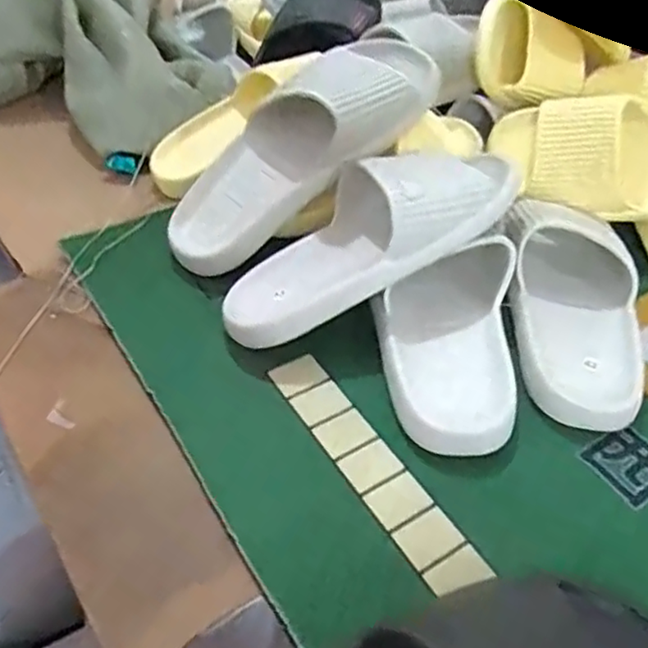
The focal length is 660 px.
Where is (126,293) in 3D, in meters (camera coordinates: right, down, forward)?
(-0.162, -0.025, 0.541)

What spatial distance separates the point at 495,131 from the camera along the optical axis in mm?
658

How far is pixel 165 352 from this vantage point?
498 millimetres

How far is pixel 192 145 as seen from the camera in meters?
0.697

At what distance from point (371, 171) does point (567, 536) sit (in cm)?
29.5

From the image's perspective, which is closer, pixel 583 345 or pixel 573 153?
pixel 583 345

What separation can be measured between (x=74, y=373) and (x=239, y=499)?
0.164 metres

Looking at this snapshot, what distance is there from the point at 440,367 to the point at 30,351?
310 millimetres

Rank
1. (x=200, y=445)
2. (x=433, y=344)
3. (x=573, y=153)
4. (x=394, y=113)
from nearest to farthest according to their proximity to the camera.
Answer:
(x=200, y=445) < (x=433, y=344) < (x=394, y=113) < (x=573, y=153)

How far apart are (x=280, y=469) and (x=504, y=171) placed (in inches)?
12.07

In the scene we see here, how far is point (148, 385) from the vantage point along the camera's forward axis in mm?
480

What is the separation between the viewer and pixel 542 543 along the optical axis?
41.3cm

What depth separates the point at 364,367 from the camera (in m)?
0.509

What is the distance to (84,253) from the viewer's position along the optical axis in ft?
1.911

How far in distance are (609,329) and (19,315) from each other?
18.74 inches

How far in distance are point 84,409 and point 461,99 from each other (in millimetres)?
505

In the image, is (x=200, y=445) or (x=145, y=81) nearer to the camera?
(x=200, y=445)

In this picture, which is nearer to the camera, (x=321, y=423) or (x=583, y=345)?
(x=321, y=423)

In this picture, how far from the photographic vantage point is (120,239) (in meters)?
0.605

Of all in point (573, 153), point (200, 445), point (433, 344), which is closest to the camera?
point (200, 445)

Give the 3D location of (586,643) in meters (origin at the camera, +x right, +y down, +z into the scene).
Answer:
(0.134, 0.163, 0.335)

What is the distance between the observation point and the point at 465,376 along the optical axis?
47.7cm

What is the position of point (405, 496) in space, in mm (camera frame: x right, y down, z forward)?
(54, 113, 431)
